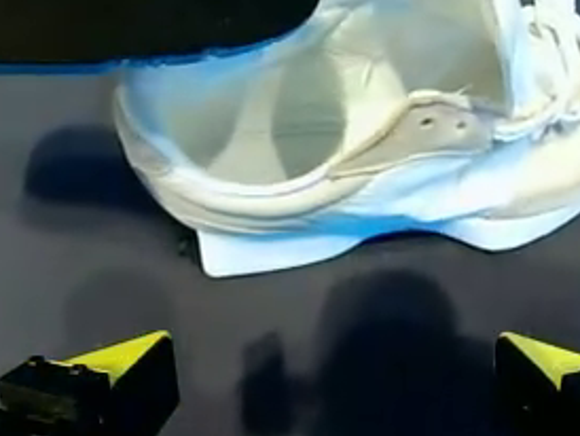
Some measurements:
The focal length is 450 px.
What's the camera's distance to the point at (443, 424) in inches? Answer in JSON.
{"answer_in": 7.8}
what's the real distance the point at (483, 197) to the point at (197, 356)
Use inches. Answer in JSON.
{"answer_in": 6.6}
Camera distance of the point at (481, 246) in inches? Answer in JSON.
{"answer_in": 8.5}
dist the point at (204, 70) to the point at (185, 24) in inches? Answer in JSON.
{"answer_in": 2.8}
